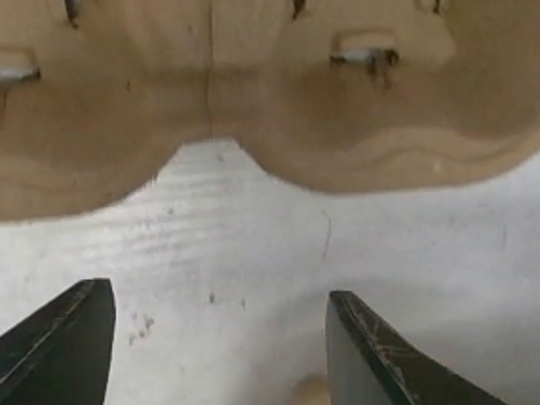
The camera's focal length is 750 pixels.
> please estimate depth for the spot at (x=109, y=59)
202 millimeters
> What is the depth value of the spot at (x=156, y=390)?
270 millimeters
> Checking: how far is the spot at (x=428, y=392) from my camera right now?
91 millimeters
